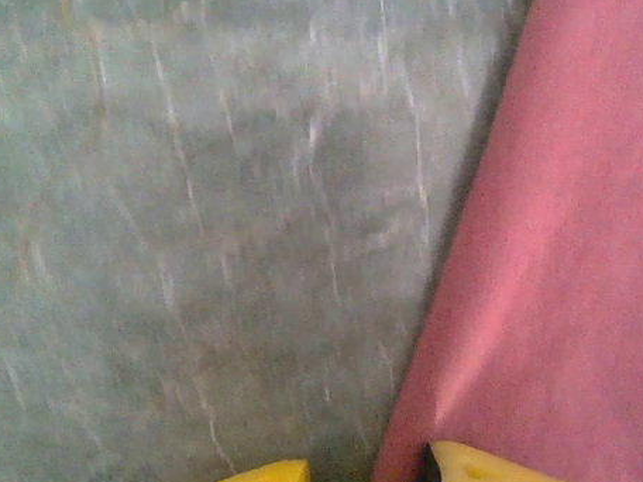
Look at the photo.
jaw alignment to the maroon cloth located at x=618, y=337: Right: 4 cm, then up: 2 cm.
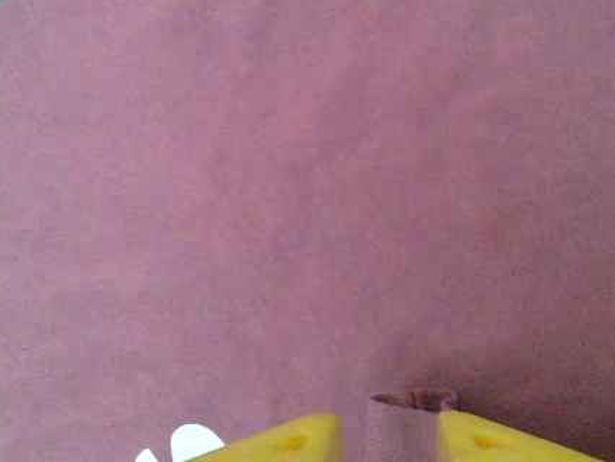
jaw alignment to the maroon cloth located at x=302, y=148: Left: 2 cm, then up: 3 cm.
